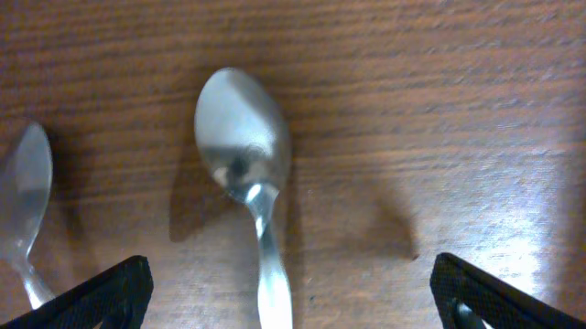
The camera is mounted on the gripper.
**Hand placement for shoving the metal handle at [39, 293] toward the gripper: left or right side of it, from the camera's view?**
left

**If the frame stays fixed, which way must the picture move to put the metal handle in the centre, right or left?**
right

